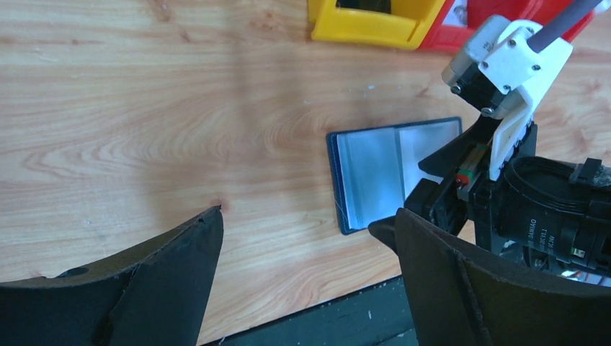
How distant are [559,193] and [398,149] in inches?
6.78

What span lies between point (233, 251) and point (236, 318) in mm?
60

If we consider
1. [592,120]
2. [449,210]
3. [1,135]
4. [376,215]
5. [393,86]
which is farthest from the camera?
[592,120]

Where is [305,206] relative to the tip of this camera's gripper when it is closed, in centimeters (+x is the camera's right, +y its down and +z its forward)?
(-0.4, 1.2, 15.2)

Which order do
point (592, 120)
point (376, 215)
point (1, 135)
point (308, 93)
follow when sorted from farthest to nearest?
point (592, 120) → point (376, 215) → point (308, 93) → point (1, 135)

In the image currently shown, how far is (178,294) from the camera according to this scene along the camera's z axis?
3.85 inches

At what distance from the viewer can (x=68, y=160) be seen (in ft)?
0.72

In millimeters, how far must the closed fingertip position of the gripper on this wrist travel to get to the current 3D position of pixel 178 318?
71

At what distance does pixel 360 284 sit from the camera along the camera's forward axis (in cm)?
33.1

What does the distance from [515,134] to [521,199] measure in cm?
4.1

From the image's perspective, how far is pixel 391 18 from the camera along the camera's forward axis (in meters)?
0.28

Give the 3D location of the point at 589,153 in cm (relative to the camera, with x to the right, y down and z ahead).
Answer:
(47.7, -3.9, 52.8)

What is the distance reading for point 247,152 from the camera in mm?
277

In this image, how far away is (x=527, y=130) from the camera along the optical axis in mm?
198

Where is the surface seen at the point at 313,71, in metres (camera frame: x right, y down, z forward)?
(0.003, -0.102, 0.303)

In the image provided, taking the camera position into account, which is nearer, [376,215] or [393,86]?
[376,215]

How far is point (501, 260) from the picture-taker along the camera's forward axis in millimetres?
89

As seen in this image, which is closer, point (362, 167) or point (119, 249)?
point (119, 249)

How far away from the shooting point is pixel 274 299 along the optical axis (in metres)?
0.29

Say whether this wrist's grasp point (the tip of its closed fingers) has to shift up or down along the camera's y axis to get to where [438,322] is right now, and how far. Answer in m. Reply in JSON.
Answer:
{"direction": "down", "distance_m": 0.029}

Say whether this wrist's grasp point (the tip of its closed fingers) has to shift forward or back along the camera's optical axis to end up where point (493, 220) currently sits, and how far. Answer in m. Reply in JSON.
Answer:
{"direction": "forward", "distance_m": 0.036}

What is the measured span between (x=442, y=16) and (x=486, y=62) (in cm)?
19.3

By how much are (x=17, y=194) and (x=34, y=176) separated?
15mm

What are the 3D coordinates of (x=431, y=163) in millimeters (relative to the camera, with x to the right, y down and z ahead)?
(117, -12, 301)

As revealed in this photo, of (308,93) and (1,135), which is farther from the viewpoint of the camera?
(308,93)

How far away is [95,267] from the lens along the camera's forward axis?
0.253 ft
